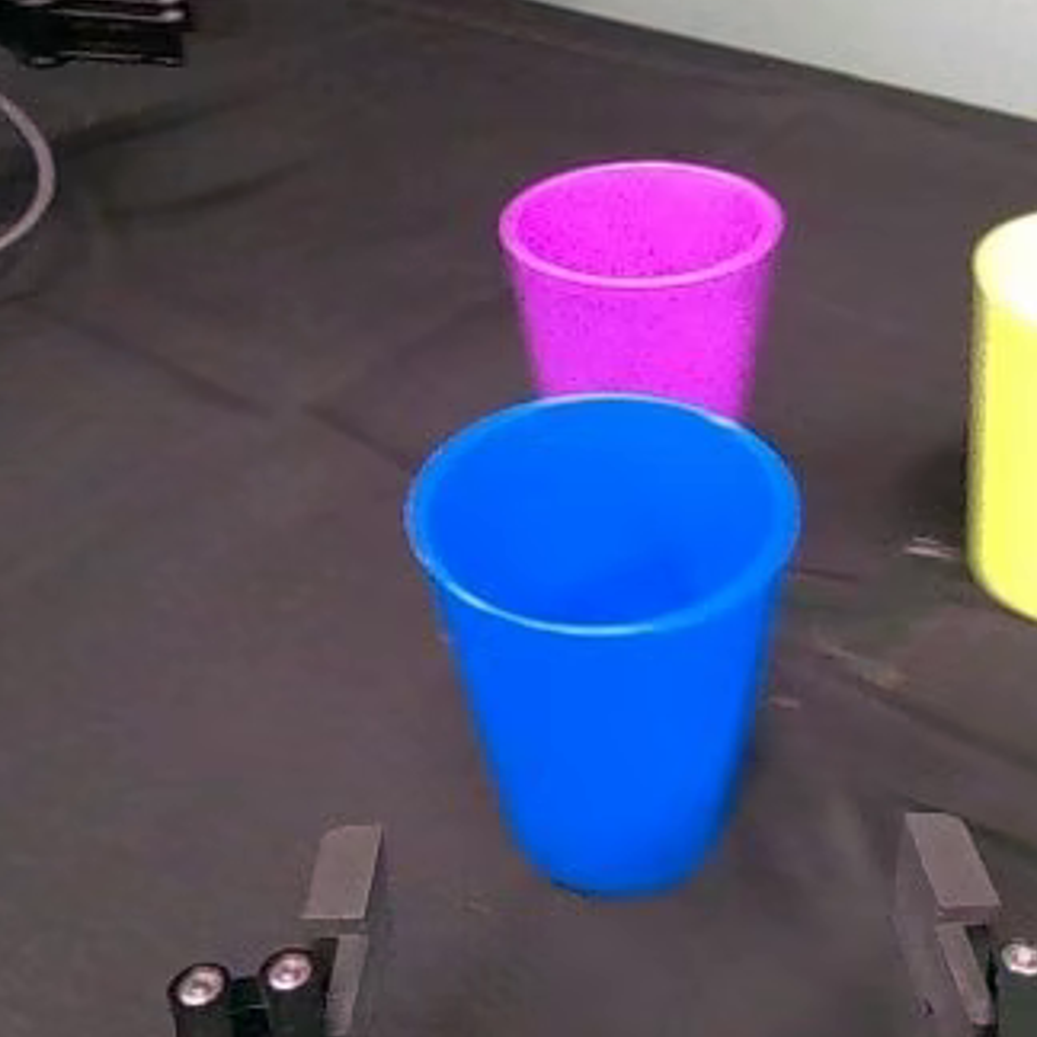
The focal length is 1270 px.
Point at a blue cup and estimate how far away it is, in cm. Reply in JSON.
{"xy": [603, 536], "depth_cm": 25.6}
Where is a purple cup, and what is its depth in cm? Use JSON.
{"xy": [619, 232], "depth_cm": 32.7}
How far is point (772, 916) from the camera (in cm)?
24.0
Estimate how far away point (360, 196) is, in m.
0.506
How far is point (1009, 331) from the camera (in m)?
0.259
